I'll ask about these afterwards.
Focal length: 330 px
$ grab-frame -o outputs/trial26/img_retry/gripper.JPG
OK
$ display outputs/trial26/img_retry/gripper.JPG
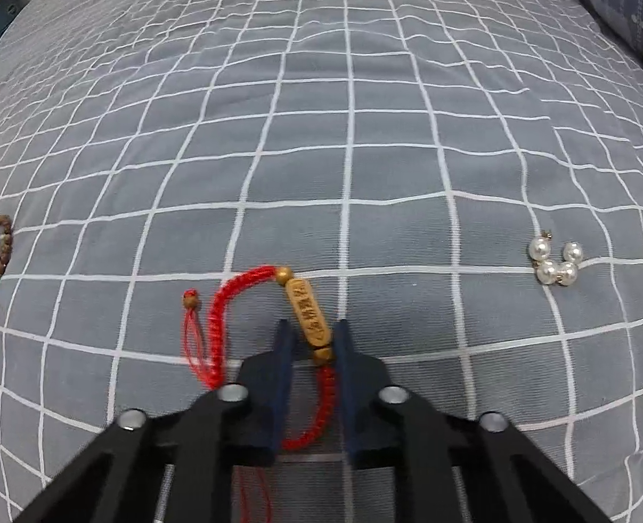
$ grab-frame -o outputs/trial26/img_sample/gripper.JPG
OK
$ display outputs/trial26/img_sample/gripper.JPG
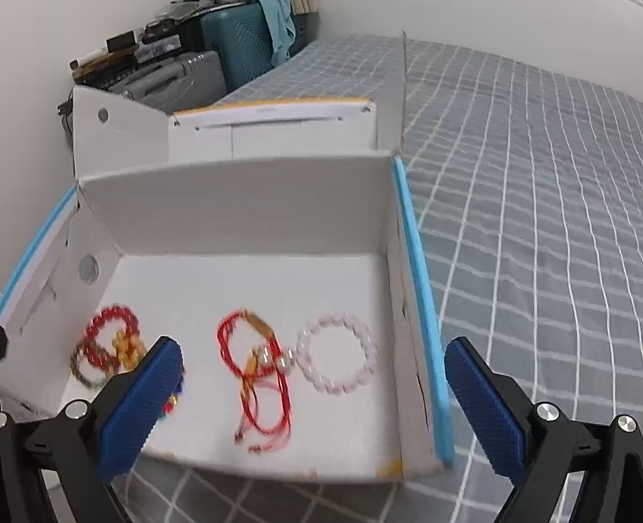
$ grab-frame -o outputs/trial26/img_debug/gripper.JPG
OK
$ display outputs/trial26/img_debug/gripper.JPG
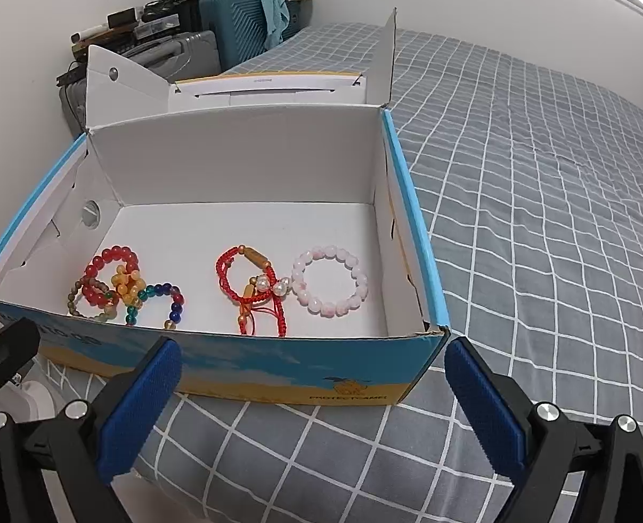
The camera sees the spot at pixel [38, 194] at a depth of 218 mm.
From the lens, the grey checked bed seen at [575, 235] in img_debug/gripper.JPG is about 334 mm away.
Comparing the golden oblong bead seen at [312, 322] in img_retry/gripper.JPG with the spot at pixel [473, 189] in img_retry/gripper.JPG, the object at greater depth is the spot at pixel [473, 189] in img_retry/gripper.JPG.
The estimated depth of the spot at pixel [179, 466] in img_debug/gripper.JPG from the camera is 195 mm.
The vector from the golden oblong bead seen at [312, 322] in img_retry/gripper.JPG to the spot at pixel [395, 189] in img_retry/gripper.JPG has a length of 76 mm.
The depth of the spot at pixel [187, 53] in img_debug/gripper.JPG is 708 mm.
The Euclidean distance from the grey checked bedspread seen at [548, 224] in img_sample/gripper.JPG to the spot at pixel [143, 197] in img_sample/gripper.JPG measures 489 mm.
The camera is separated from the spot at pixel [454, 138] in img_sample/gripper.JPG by 543 mm.
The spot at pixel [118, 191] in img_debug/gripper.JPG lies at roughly 350 mm from the camera.
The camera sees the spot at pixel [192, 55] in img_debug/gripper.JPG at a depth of 729 mm.
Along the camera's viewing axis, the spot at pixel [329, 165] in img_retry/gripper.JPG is 160 mm out.
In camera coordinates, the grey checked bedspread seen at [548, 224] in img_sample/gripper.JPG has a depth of 361 mm.
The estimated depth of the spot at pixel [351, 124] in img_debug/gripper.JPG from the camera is 291 mm.
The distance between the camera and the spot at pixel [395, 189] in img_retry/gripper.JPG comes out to 150 mm.
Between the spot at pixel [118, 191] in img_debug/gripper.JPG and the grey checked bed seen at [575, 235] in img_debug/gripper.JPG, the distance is 591 mm.
